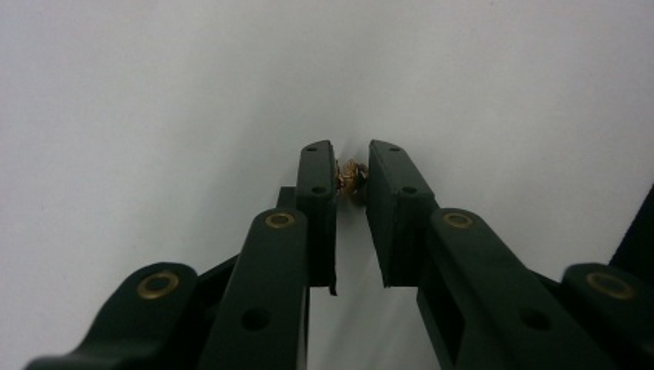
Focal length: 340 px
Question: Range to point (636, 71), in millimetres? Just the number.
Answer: 100

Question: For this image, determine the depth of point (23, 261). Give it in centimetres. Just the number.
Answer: 12.7

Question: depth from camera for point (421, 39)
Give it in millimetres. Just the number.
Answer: 108

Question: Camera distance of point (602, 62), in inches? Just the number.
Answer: 4.0

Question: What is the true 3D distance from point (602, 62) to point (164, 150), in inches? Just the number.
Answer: 5.7

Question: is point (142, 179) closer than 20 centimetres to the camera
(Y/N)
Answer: Y

